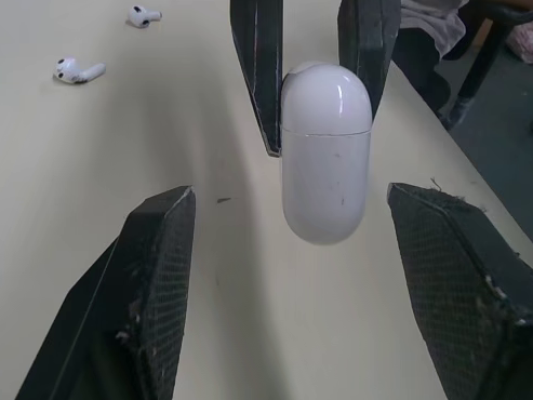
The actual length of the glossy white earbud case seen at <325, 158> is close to 44 mm.
